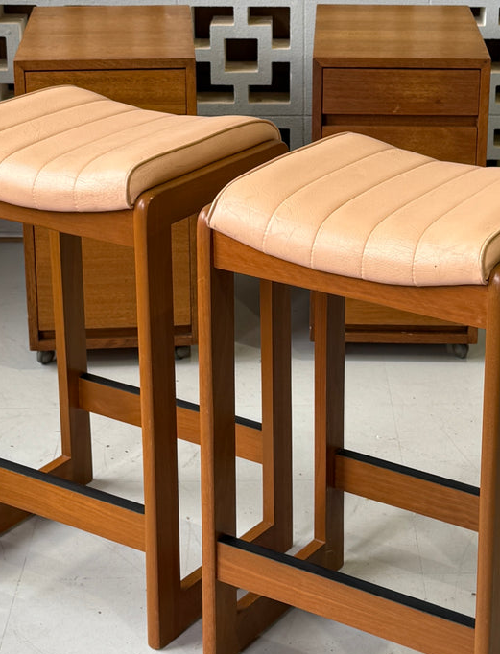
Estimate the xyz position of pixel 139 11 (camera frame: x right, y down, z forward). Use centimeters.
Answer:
(-24, -68, 287)

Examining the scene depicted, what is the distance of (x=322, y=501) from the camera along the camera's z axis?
6.64ft

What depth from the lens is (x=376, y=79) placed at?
2.57 m

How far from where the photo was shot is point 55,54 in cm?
254

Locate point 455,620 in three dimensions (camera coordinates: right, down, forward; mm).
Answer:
(246, 353, 1622)

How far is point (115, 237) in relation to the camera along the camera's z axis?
1.72m

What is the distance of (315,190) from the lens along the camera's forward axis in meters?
1.62

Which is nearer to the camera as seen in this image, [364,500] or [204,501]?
[204,501]

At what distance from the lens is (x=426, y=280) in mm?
1470

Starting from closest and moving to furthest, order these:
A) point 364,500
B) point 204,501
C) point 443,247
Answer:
point 443,247
point 204,501
point 364,500

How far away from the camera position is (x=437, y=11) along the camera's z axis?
2.91 meters

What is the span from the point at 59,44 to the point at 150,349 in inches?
42.4

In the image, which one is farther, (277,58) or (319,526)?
(277,58)

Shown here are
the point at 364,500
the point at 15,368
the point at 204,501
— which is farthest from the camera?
the point at 15,368

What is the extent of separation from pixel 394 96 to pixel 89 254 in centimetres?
67

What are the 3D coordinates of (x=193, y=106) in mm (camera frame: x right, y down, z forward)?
(-108, -419, 2550)

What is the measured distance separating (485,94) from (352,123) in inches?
10.2

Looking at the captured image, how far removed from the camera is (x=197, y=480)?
230cm

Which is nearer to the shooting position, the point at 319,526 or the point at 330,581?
the point at 330,581

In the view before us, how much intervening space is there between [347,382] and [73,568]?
0.77 m

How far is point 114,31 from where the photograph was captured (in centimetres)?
270

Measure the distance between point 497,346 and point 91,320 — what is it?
1.38 metres

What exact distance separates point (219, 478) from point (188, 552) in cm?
37
